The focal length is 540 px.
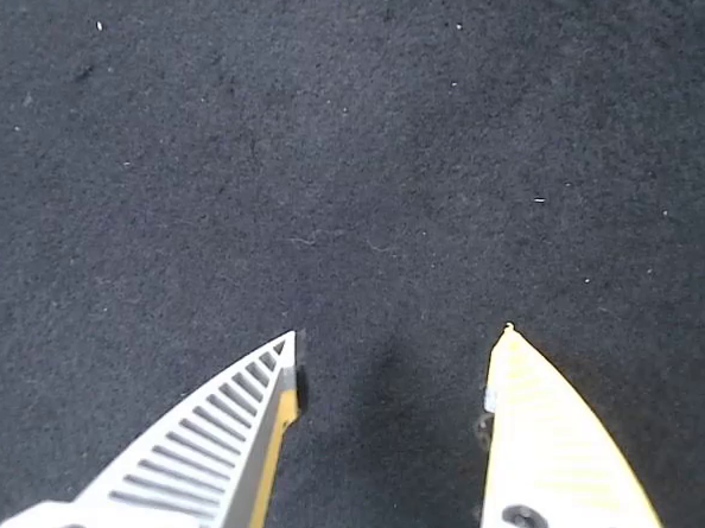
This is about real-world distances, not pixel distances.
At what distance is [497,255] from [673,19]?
0.282 feet

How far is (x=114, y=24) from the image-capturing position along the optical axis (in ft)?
0.550

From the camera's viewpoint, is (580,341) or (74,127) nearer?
(580,341)

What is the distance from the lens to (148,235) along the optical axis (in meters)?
0.153

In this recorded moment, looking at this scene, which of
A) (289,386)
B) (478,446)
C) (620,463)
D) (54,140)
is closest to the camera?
(620,463)

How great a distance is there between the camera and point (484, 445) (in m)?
0.136

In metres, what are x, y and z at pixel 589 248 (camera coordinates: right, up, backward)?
(0.062, 0.004, -0.146)

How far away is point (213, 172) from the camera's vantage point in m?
0.156

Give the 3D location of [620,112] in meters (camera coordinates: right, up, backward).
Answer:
(0.074, 0.042, -0.153)

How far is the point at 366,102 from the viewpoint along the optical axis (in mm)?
157

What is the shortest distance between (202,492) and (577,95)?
0.139 metres

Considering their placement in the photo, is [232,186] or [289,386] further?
[232,186]

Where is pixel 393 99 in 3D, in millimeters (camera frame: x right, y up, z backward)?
(12, 48, -157)

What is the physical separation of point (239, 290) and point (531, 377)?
0.258 ft

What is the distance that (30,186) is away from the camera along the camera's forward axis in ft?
0.520

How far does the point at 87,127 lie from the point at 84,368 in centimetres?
7.2

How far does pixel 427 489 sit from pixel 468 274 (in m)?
0.056

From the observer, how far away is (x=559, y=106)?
154 millimetres

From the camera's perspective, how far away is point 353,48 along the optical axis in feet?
0.528

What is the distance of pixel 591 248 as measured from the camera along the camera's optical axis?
0.477 feet

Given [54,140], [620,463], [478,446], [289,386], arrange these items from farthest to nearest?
[54,140], [478,446], [289,386], [620,463]

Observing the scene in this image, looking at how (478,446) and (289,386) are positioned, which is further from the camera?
(478,446)

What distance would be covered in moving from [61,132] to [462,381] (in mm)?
138
